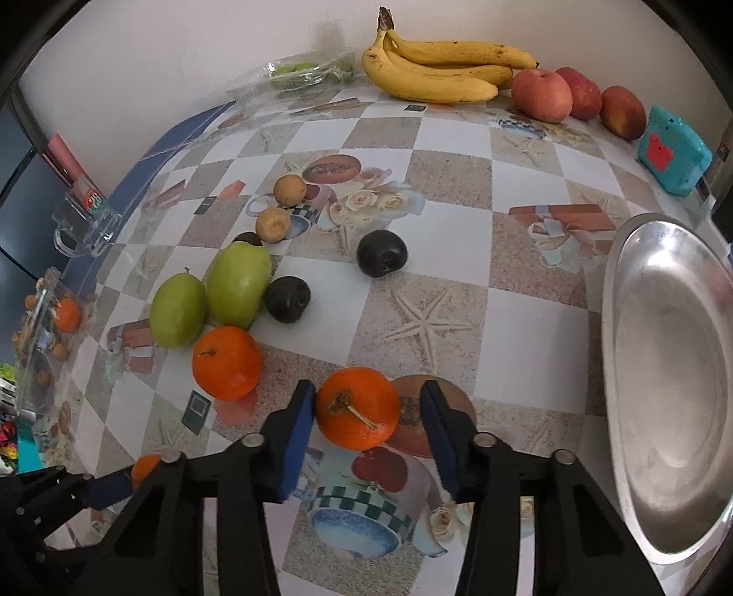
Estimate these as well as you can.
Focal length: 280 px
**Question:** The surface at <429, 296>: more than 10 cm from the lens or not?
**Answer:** yes

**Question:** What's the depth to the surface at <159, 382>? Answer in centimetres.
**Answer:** 15.9 cm

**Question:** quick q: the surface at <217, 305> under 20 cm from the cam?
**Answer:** yes

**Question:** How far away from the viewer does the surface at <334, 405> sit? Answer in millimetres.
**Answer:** 105 mm

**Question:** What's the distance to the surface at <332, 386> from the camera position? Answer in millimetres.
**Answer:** 111 mm

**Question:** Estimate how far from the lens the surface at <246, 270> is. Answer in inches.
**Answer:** 5.5 in

